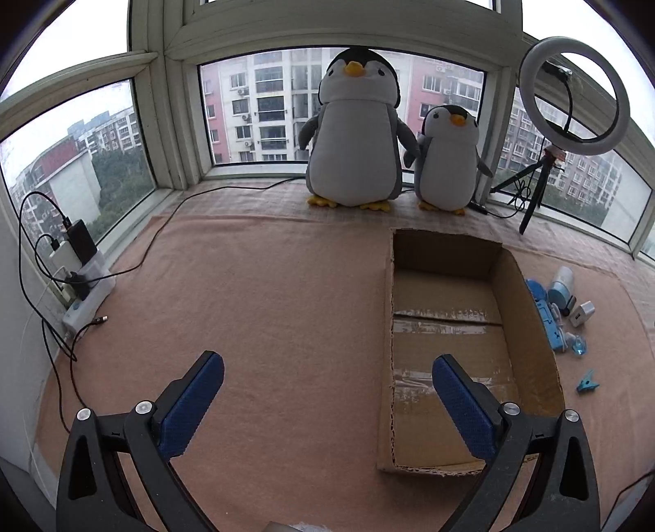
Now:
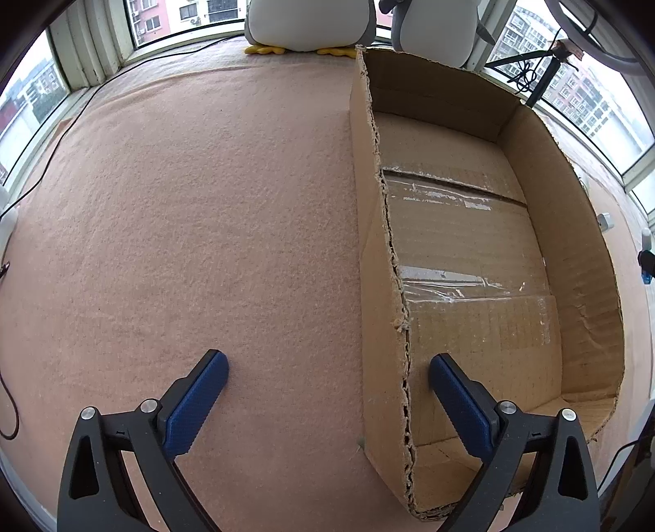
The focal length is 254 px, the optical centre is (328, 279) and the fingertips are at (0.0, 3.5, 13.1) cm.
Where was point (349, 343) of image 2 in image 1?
[373, 409]
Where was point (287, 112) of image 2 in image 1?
[342, 270]
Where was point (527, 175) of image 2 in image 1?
[505, 302]
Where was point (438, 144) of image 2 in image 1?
[440, 290]
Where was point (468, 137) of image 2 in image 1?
[464, 279]
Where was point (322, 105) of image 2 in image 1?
[365, 265]
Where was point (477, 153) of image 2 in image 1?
[468, 293]
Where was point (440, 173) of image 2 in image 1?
[437, 313]
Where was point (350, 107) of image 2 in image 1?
[385, 266]
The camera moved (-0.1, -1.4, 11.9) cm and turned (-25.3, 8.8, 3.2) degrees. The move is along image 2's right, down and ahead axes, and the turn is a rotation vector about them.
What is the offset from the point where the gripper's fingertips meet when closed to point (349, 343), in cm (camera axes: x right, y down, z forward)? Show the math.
Same point in image 1: (373, 409)
Lens distortion: too large to triangulate
Depth by eye ≈ 12.1 cm
Right of the camera = (x - centre x) * depth / focal length = (349 - 328) * 12.1 / 254 = 1.0 cm
Down from the camera = (y - centre y) * depth / focal length = (343 - 279) * 12.1 / 254 = 3.0 cm
Offset = (right, down, depth) - fingertips = (1.0, 3.0, 12.1) - (0.0, 3.5, 13.1) = (1.0, -0.5, -1.0) cm
Would the fingertips close on that exact spot? yes
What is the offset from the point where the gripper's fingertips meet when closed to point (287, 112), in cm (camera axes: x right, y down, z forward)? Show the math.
Same point in image 1: (342, 270)
Lens distortion: too large to triangulate
Depth by eye ≈ 17.4 cm
Right of the camera ≈ -3.4 cm
Down from the camera ≈ -13.8 cm
Offset = (right, down, depth) - fingertips = (-3.4, -13.8, 17.4) - (0.0, 3.5, 13.1) = (-3.4, -17.3, 4.3) cm
Would the fingertips close on that exact spot? no
